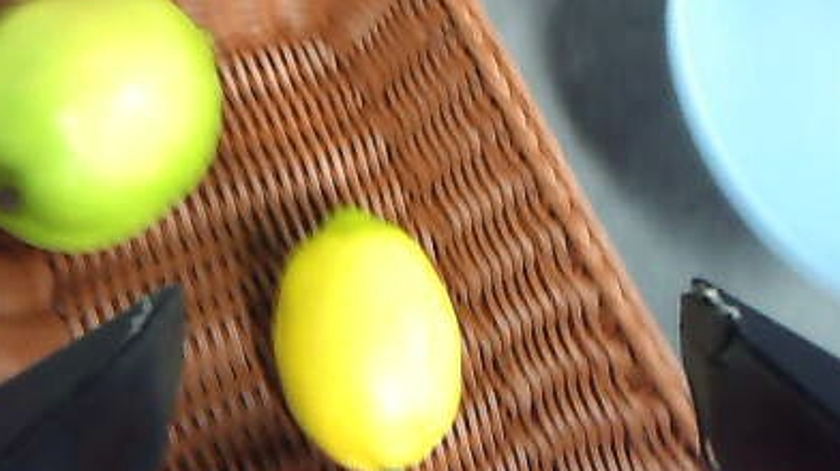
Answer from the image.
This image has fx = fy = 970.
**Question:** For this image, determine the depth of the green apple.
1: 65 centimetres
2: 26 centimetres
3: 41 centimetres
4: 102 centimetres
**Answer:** 2

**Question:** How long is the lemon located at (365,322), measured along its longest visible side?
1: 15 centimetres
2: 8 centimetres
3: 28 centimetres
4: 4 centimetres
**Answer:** 2

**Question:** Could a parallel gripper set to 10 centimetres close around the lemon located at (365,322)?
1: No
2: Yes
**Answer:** 2

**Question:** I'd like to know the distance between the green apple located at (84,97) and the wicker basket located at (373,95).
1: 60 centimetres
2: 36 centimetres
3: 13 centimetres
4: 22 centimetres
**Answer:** 3

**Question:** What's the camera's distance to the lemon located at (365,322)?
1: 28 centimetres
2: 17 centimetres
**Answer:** 1

